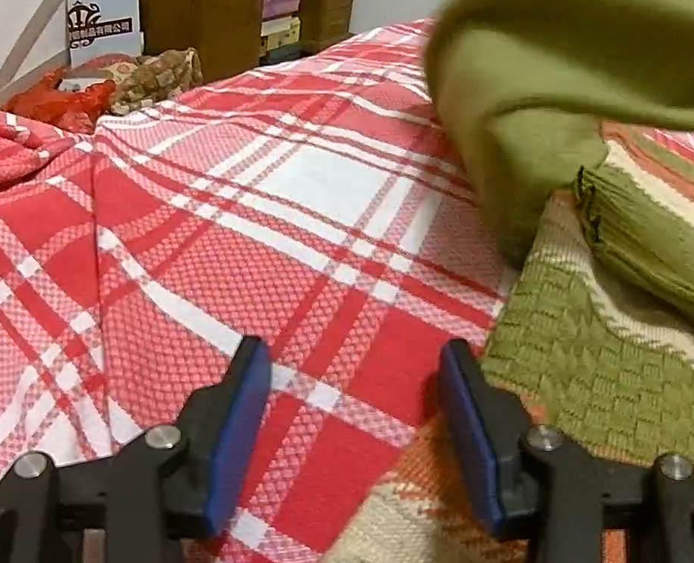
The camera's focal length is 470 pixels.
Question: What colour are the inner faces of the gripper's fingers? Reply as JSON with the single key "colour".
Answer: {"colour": "blue"}

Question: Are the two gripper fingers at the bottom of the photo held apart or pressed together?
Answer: The two gripper fingers are held apart, with a gap between them.

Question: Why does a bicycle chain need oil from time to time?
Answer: Oil reduces friction and helps keep the chain from wearing out and rusting.

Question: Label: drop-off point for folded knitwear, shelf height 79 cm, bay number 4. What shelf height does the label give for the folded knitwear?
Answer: The label gives a shelf height of 79 cm.

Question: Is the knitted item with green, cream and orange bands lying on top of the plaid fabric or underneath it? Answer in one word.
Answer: Top

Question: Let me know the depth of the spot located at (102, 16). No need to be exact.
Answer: Somewhere near 127 cm.

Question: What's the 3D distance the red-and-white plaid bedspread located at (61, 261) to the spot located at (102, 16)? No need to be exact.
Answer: Around 165 cm.

